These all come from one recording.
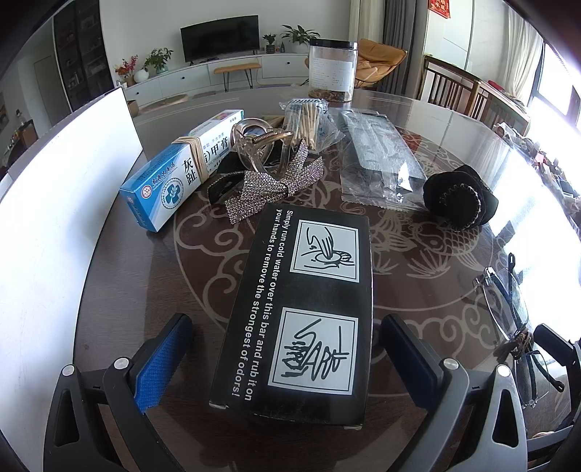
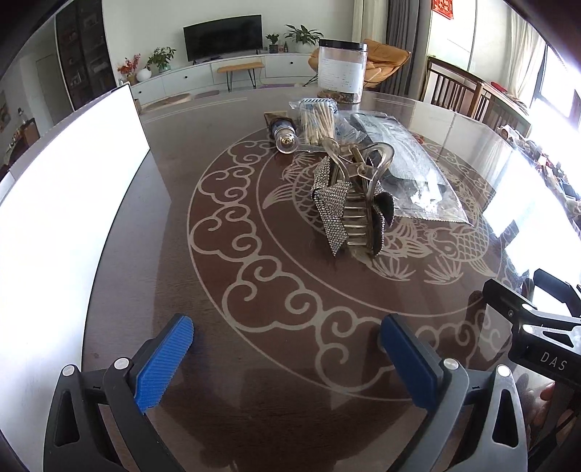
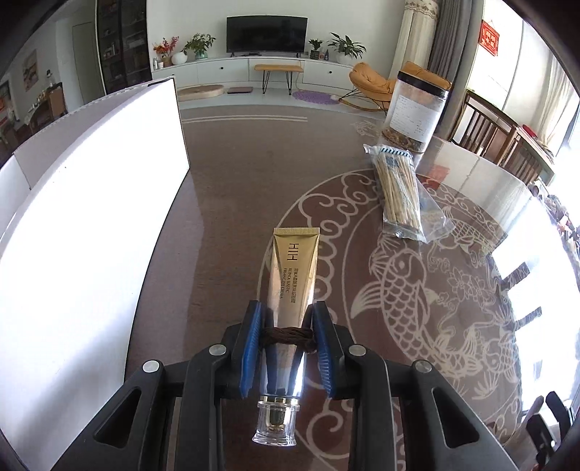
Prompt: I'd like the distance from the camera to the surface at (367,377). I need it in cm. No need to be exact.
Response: 6 centimetres

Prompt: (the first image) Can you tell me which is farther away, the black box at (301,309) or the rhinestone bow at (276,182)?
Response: the rhinestone bow

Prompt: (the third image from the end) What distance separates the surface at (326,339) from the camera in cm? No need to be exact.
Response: 8 centimetres

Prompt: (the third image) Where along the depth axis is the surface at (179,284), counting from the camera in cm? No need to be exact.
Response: 13 centimetres

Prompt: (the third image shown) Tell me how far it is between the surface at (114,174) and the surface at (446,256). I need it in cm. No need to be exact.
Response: 25 centimetres

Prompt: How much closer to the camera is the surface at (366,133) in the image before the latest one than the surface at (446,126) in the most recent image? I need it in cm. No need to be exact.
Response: 145 centimetres

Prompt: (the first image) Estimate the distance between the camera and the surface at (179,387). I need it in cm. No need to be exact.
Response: 9 centimetres

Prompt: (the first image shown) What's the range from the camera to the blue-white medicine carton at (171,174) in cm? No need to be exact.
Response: 14 centimetres

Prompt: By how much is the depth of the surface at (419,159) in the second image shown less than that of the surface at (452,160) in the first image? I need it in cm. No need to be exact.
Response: 3 centimetres

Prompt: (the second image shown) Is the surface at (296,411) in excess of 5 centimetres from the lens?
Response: yes

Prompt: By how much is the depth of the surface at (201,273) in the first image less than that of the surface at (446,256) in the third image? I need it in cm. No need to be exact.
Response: 3 centimetres

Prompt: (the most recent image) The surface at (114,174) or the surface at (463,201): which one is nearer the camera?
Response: the surface at (114,174)

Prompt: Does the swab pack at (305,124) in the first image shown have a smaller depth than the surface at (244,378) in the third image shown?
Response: no

